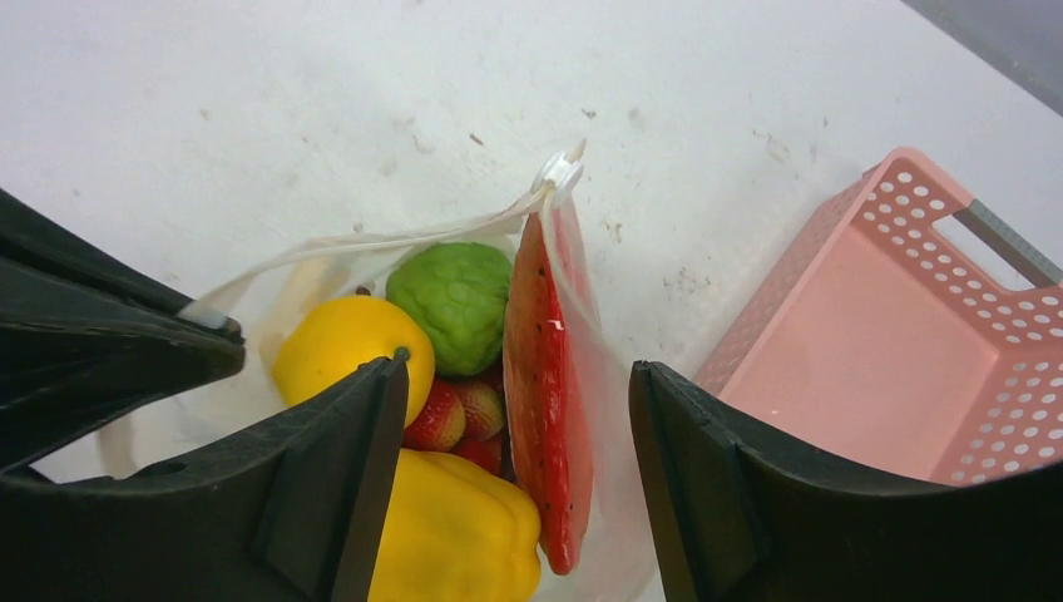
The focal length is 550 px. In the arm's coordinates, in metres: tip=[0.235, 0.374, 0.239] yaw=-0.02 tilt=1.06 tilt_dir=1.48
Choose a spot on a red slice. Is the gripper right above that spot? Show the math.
Red slice: at (544, 406)
Spot straight below the gripper: (485, 382)
Error right in the picture ≈ 0.021 m
Error up in the picture ≈ -0.012 m
Picture right, in the arm's axes = (cos(yaw), sin(yaw)) = (cos(-0.02), sin(-0.02)) = (1.000, -0.020)
Picture up, in the arm's axes = (-sin(yaw), cos(yaw)) = (0.020, 1.000)
Move = error right × picture right + error up × picture up = 0.021 × (1.000, -0.020) + (-0.012) × (0.020, 1.000) = (0.021, -0.012) m
New position = tip + move = (0.235, 0.374) + (0.021, -0.012) = (0.256, 0.362) m
Distance to move = √(0.021² + (-0.012)²) = 0.024 m
Lined up (within 0.02 m)? 0.024 ≥ 0.02, so no
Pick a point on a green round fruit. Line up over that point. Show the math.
Green round fruit: at (448, 287)
Spot straight below the gripper: (485, 382)
Error right in the picture ≈ -0.020 m
Error up in the picture ≈ 0.045 m
Picture right, in the arm's axes = (cos(yaw), sin(yaw)) = (cos(-0.02), sin(-0.02)) = (1.000, -0.020)
Picture up, in the arm's axes = (-sin(yaw), cos(yaw)) = (0.020, 1.000)
Move = error right × picture right + error up × picture up = -0.020 × (1.000, -0.020) + 0.045 × (0.020, 1.000) = (-0.019, 0.045) m
New position = tip + move = (0.235, 0.374) + (-0.019, 0.045) = (0.216, 0.419) m
Distance to move = √((-0.019)² + 0.045²) = 0.049 m
Lined up to begin with (within 0.02 m)? 0.049 ≥ 0.02, so no
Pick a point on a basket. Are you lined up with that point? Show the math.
Basket: at (888, 354)
Spot straight below the gripper: (485, 382)
Error right in the picture ≈ 0.322 m
Error up in the picture ≈ 0.025 m
Picture right, in the arm's axes = (cos(yaw), sin(yaw)) = (cos(-0.02), sin(-0.02)) = (1.000, -0.020)
Picture up, in the arm's axes = (-sin(yaw), cos(yaw)) = (0.020, 1.000)
Move = error right × picture right + error up × picture up = 0.322 × (1.000, -0.020) + 0.025 × (0.020, 1.000) = (0.323, 0.019) m
New position = tip + move = (0.235, 0.374) + (0.323, 0.019) = (0.558, 0.393) m
Distance to move = √(0.323² + 0.019²) = 0.324 m
Lined up (within 0.02 m)? 0.324 ≥ 0.02, so no
